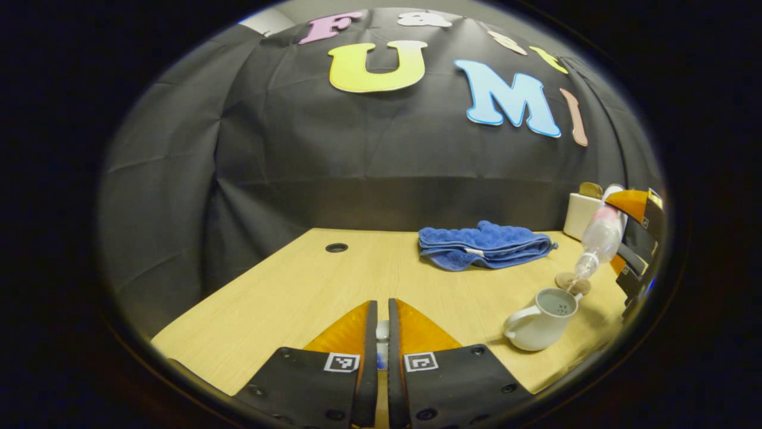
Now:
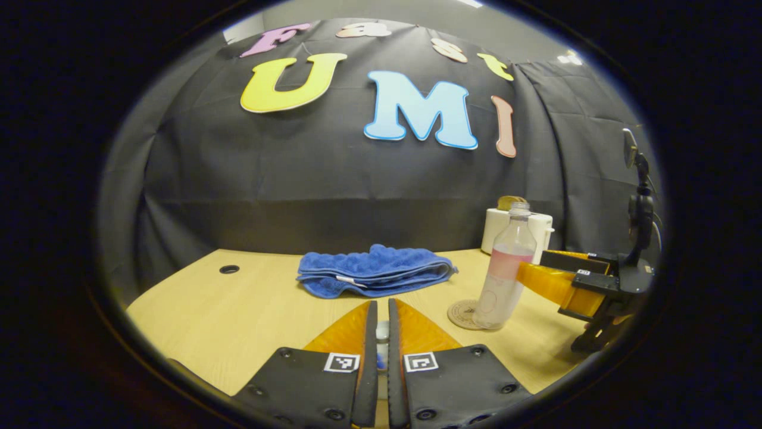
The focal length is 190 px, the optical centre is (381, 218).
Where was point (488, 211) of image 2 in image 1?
[571, 195]
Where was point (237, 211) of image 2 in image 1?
[342, 188]
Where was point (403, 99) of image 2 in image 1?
[493, 87]
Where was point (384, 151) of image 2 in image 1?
[486, 134]
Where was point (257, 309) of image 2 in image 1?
[390, 284]
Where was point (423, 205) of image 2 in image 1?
[521, 187]
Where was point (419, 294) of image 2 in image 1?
[528, 266]
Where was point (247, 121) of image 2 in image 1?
[345, 101]
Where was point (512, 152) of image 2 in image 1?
[585, 142]
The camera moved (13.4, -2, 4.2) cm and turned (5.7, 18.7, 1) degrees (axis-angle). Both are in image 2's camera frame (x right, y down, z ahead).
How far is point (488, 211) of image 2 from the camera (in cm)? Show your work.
Match in image 1: (571, 195)
Lens distortion: too large to triangulate
Depth by eye ≈ 55.0 cm
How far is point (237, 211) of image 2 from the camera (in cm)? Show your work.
Match in image 1: (342, 188)
Lens distortion: too large to triangulate
Depth by eye ≈ 43.9 cm
